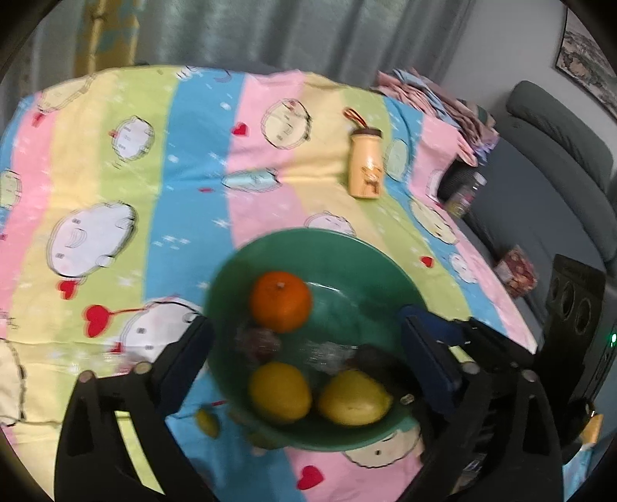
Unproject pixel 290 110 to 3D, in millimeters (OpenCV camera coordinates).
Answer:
(-33, -245, 357)

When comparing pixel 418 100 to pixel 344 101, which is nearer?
pixel 344 101

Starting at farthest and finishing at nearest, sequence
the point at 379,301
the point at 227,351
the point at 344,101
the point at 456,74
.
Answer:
the point at 456,74, the point at 344,101, the point at 379,301, the point at 227,351

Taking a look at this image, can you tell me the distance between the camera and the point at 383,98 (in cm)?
46.8

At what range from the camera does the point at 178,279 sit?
243 mm

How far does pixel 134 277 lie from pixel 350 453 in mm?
302

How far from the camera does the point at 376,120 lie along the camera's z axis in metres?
0.45

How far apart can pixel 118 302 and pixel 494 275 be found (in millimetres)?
769

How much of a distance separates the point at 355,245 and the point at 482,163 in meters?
0.63

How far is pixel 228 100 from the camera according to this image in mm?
327

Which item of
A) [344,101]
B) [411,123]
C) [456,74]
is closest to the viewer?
[344,101]

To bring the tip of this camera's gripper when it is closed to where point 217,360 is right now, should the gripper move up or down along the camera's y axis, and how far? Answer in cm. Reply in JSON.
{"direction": "down", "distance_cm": 4.5}

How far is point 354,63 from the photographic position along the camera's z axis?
0.74 metres

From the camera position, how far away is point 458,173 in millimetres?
633

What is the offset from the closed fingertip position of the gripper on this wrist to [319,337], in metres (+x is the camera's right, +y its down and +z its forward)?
(0.011, 0.056, 0.112)

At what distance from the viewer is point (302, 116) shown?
0.38 meters

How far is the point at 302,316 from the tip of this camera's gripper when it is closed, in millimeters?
96

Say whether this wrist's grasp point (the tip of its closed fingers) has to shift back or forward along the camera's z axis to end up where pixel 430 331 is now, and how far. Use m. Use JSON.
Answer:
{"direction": "forward", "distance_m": 0.025}

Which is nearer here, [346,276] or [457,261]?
[346,276]

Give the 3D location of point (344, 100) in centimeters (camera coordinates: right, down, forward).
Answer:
(7.1, -31.3, 41.1)

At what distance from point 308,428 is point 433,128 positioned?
2.198 ft

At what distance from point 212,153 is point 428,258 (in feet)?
1.40

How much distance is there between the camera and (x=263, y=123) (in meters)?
0.36

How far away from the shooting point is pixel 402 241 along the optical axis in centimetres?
40.5

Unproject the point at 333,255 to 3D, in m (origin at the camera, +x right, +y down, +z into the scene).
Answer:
(0.027, 0.004, 0.259)

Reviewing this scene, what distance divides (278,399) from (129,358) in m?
0.15

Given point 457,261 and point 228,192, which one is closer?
point 228,192
